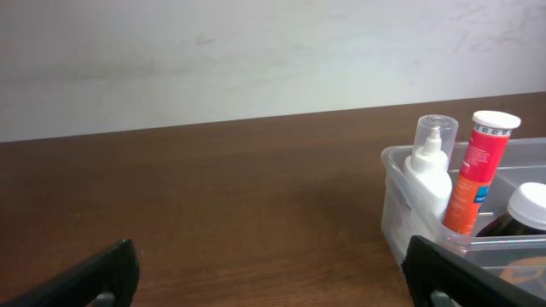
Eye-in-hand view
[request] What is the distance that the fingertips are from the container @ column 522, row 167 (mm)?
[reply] 360 millimetres.
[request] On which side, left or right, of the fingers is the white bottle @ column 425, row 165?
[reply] Right.
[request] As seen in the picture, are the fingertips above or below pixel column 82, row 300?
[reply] Above.
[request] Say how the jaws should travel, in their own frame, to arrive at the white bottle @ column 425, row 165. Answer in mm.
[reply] 135 millimetres right / 45 millimetres down / 146 millimetres forward.
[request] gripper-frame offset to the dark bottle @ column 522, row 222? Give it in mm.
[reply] 178 millimetres right / 58 millimetres down / 84 millimetres forward.
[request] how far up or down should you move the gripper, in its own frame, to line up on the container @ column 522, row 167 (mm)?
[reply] 80 millimetres down.
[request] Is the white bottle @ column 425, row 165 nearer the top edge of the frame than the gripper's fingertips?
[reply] Yes.
